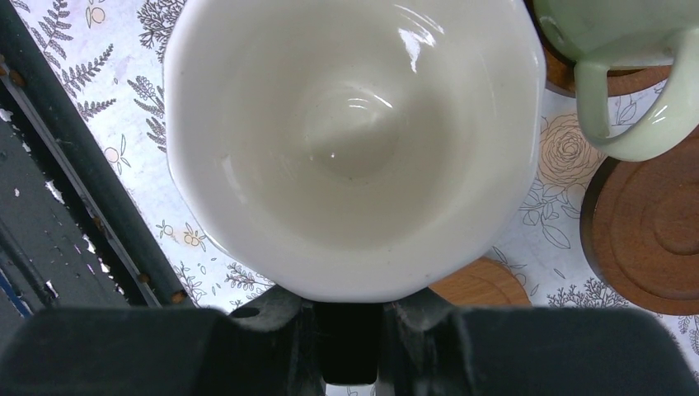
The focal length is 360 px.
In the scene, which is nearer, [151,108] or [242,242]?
[242,242]

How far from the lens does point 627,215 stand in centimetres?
19.0

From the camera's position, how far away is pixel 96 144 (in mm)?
202

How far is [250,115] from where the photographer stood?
84 mm

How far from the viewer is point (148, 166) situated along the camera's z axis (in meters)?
0.200

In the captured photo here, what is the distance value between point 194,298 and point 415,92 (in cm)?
18.8

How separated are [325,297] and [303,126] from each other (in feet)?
0.149

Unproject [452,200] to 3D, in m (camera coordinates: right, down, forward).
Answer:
(0.023, 0.000, 0.083)

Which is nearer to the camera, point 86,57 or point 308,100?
point 308,100

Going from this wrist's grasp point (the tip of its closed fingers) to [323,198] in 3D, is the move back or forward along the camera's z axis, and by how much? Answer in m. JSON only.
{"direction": "back", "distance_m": 0.057}

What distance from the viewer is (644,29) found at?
0.391 feet

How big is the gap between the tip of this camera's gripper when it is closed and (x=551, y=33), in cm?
13.5

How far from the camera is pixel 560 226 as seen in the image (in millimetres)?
201

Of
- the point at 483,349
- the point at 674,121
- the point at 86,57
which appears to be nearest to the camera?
the point at 483,349

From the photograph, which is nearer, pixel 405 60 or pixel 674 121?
pixel 405 60

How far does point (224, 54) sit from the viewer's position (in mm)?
76

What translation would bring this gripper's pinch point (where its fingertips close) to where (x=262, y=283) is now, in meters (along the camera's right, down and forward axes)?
(-0.053, 0.030, 0.062)

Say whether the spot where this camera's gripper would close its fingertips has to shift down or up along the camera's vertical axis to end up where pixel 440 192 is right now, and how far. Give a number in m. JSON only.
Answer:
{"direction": "up", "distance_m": 0.021}

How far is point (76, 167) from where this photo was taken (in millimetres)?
208

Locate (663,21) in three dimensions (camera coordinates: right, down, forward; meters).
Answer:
(0.098, -0.057, 0.112)

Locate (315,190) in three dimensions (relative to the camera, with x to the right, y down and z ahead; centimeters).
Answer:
(-1.0, -0.3, 9.3)

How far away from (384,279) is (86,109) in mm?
204

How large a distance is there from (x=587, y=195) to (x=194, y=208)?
0.202m

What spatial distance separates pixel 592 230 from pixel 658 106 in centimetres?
10.3

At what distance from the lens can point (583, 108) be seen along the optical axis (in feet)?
0.480

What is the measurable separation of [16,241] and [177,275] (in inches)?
3.80

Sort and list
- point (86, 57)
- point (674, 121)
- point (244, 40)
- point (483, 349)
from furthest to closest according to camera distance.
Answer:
point (86, 57) > point (674, 121) > point (244, 40) > point (483, 349)
